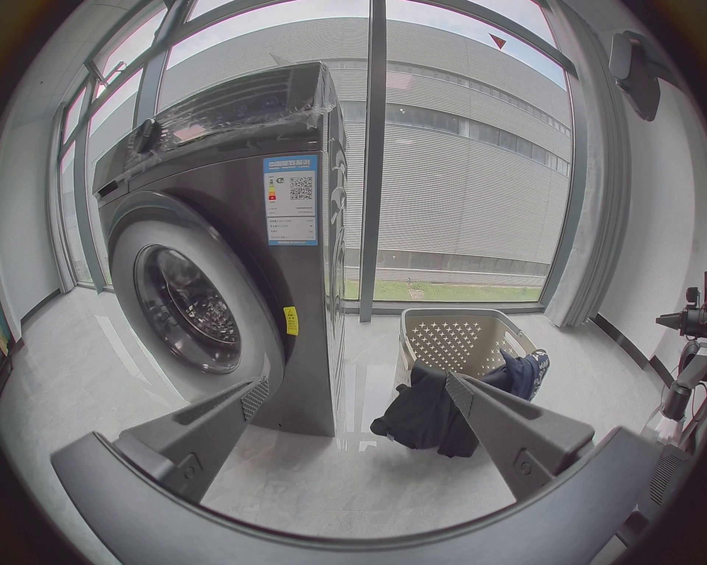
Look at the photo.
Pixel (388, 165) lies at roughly 87 cm from the camera.
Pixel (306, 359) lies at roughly 33 cm from the camera.
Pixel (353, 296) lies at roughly 113 cm from the camera.
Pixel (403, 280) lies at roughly 114 cm from the camera.
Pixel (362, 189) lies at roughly 85 cm from the camera.
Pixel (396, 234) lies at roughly 102 cm from the camera.
